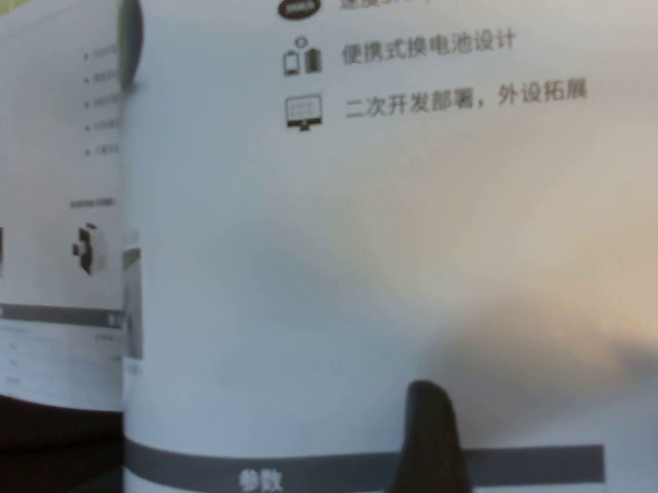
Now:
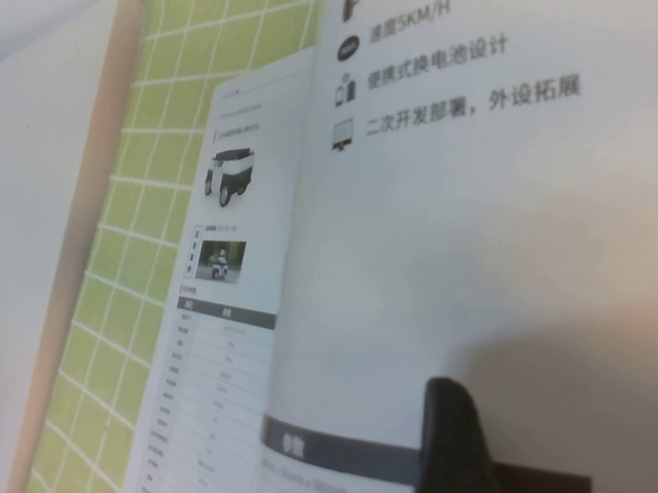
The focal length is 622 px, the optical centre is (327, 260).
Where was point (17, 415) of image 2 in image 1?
out of view
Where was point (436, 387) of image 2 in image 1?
on the gripper
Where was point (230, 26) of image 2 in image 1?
out of view
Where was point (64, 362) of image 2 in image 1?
out of view
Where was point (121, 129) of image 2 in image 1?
out of view
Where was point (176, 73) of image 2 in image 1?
out of view
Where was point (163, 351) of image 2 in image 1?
out of view
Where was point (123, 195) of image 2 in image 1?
out of view
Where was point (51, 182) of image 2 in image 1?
out of view
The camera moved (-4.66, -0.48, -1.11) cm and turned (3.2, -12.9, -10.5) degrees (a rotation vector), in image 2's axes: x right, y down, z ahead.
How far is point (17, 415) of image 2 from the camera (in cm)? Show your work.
Match in image 1: out of view, so can't triangulate
Depth by eye ~ 51.3 cm
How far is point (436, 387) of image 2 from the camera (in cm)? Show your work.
Match in image 1: it moves with the camera, so can't triangulate
Depth by eye ~ 11.2 cm
